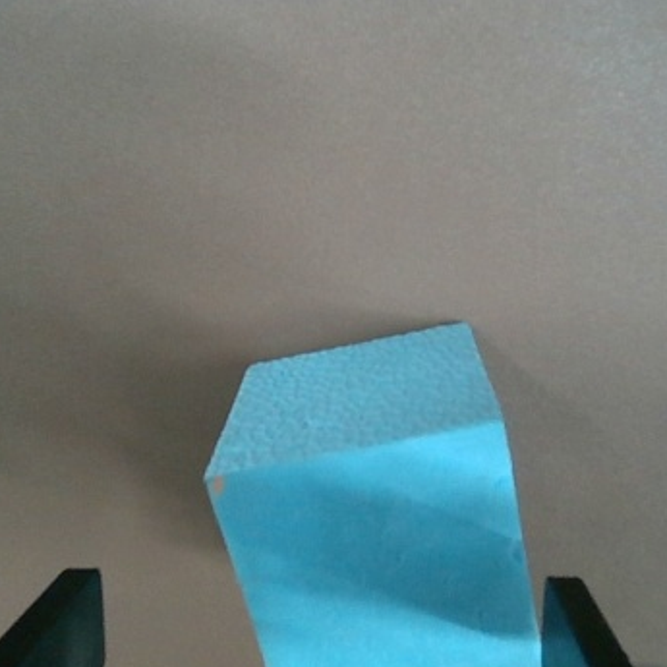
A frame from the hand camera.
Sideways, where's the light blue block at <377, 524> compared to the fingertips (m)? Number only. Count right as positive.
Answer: +0.012
